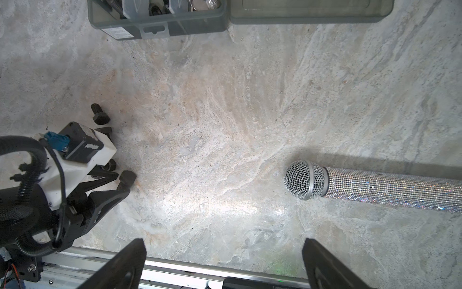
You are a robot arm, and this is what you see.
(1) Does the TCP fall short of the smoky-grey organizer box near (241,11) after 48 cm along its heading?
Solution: No
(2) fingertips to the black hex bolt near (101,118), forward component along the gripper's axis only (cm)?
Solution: Close to 22.4 cm.
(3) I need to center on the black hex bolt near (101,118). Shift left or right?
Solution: Should be left.
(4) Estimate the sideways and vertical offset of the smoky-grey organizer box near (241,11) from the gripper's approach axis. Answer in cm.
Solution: It's 3.0 cm to the right and 15.7 cm up in the gripper's frame.
